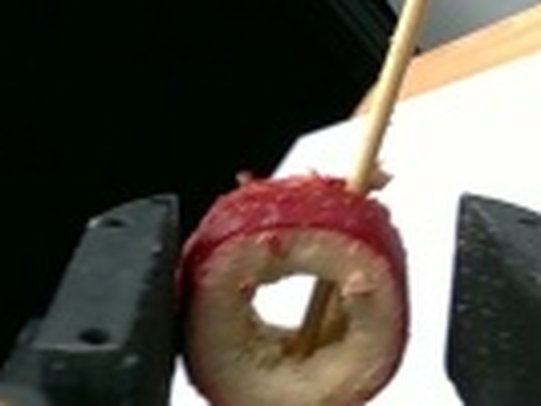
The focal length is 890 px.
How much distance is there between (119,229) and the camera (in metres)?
0.096

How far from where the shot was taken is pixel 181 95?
4.716 ft

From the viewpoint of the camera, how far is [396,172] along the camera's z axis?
48.4 cm

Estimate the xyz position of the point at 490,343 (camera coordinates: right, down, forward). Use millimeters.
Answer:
(22, 14, 91)

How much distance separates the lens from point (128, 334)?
7.3cm

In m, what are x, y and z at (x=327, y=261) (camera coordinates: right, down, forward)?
(0.006, 0.006, 0.095)

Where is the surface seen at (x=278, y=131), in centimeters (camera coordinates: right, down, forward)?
(1.3, -12.3, 153.8)

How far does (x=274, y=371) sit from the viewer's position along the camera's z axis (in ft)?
0.312

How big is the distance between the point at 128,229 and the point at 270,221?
0.015 meters

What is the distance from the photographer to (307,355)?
9.7 centimetres

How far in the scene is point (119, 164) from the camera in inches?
53.64

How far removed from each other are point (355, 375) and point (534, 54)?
0.402 m

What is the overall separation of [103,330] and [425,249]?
33.4cm

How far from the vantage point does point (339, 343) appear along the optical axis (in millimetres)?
97

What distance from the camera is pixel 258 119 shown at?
151.6 cm
